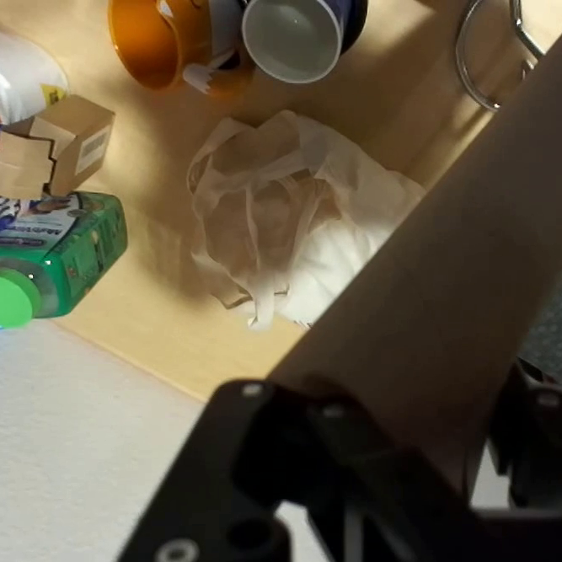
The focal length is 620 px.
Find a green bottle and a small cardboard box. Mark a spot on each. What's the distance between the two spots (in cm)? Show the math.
Green bottle: at (48, 255), depth: about 60.5 cm
Small cardboard box: at (52, 146), depth: about 59.4 cm
Offset in the image plane: about 10.5 cm
Depth offset = 60.5 - 59.4 = 1.1 cm
Straight-line distance = sqrt(offset in the image plane^2 + depth offset^2) = sqrt(10.5^2 + 1.1^2) = 10.6 cm
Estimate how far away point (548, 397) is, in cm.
12.8
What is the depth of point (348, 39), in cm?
51.4
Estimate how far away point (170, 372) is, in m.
0.882
